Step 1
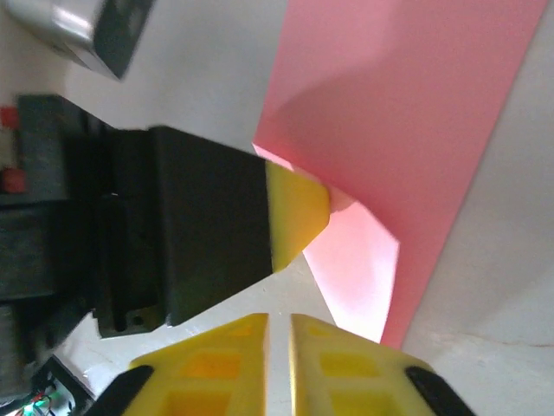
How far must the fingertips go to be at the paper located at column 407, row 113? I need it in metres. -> 0.096 m
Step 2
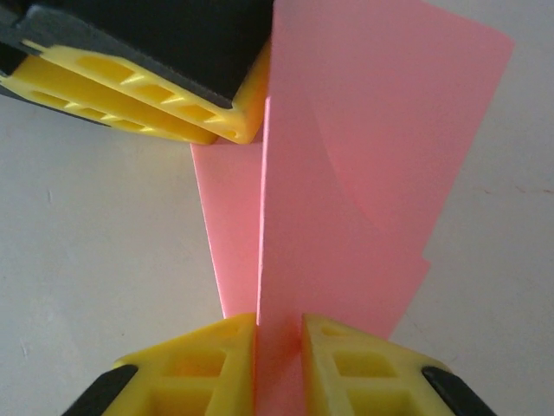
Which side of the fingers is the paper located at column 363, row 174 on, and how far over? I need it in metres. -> 0.029 m to the right
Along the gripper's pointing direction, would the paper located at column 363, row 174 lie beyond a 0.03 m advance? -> yep
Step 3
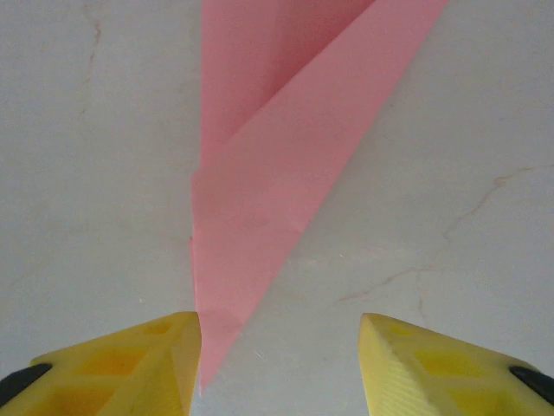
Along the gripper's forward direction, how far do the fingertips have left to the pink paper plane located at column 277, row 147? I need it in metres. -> 0.064 m
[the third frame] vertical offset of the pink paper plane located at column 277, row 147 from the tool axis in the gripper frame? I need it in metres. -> 0.033 m up
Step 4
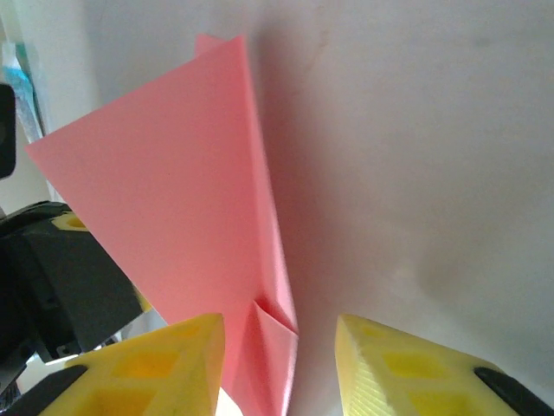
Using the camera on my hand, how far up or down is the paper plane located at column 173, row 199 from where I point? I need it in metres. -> 0.020 m up
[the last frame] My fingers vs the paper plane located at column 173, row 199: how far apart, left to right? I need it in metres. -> 0.039 m to the left
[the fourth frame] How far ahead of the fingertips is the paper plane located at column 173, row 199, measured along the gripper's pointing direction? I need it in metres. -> 0.042 m
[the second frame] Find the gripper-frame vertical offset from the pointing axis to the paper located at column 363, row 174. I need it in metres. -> 0.029 m up
